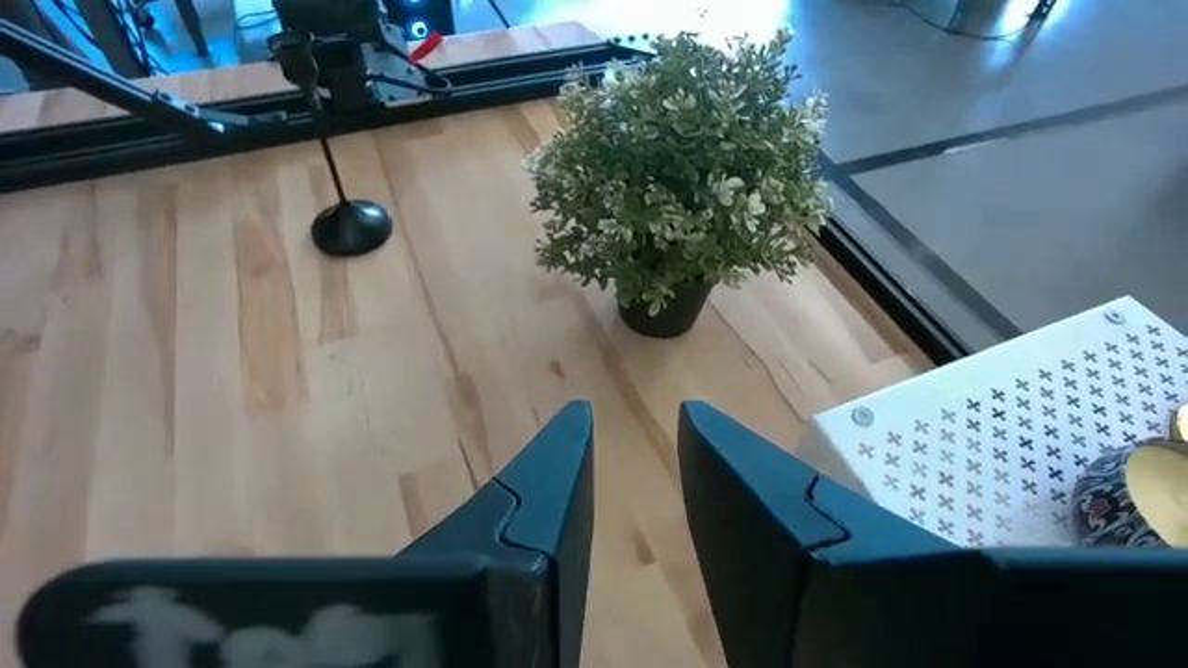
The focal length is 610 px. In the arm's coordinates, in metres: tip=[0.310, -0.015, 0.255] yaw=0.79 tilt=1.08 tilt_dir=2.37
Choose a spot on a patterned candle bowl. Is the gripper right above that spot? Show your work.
Patterned candle bowl: pixel (1133, 485)
Spot straight below the gripper: below the picture
Offset right in the picture ≈ 0.187 m
Offset up in the picture ≈ 0.046 m
Picture right, in the arm's axes = (cos(yaw), sin(yaw)) = (cos(0.79), sin(0.79)) = (0.704, 0.710)
Picture up, in the arm's axes = (-sin(yaw), cos(yaw)) = (-0.710, 0.704)
Move = offset right * picture right + offset up * picture up = 0.187 * (0.704, 0.710) + 0.046 * (-0.710, 0.704) = (0.099, 0.165) m
New position = tip + move = (0.310, -0.015) + (0.099, 0.165) = (0.409, 0.150) m
Length of the move = sqrt(0.099^2 + 0.165^2) = 0.192 m
Lined up (within 0.02 m)? 0.192 >= 0.02, so no
